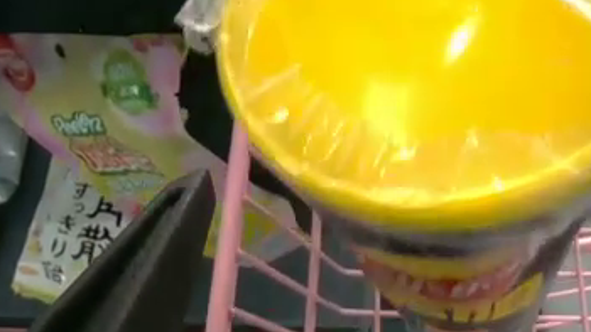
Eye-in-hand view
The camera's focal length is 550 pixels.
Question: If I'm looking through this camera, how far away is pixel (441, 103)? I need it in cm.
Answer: 8 cm

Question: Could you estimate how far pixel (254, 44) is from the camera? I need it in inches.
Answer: 3 in

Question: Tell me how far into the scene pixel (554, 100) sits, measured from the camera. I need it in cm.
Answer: 7 cm

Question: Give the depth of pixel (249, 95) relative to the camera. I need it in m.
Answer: 0.09 m

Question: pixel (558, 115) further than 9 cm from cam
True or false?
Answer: False

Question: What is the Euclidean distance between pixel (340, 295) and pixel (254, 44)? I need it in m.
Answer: 0.35 m

